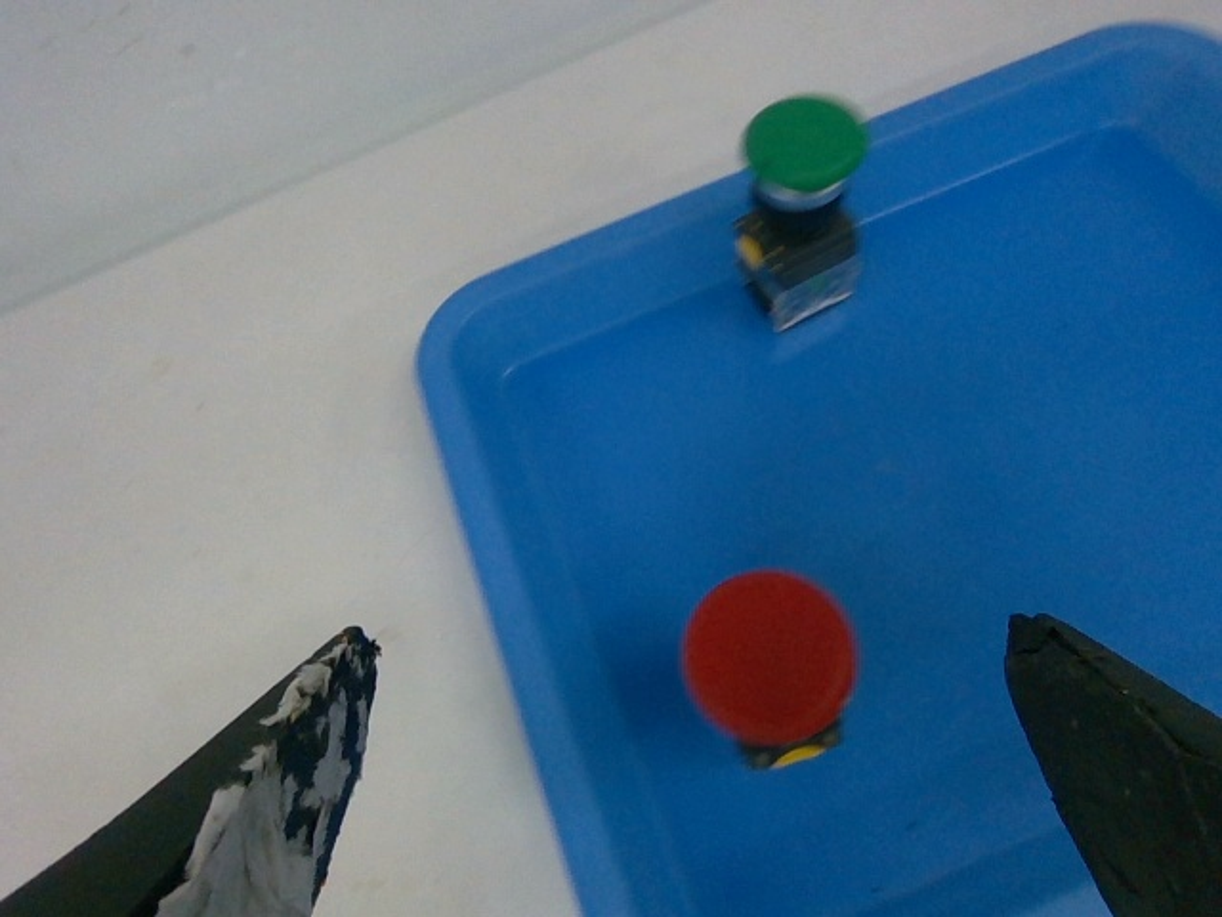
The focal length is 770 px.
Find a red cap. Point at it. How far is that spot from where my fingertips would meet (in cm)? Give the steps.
Where the fingertips would meet: at (700, 647), depth ≈ 10.0 cm
Red cap: at (770, 650), depth ≈ 16.4 cm
Ahead = object depth - fingertip depth = 16.4 - 10.0 = 6.4 cm
Right of the fingertips ≈ 2.0 cm
Down from the fingertips ≈ 1.5 cm
Straight-line distance = √(ahead² + right² + down²) = √(6.4² + 2.0² + 1.5²) = 6.9 cm
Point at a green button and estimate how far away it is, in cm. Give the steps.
Location: (804, 144)
Opposite edges: (743, 144), (865, 144)
Size in pixels = 865 - 743 = 122 px
True size ≈ 3.6 cm
Distance = focal length · true size / size in pixels = 770 · 3.6 / 122 = 22.7 cm
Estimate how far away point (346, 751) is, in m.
0.091
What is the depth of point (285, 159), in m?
0.391
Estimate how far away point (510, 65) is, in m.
0.399
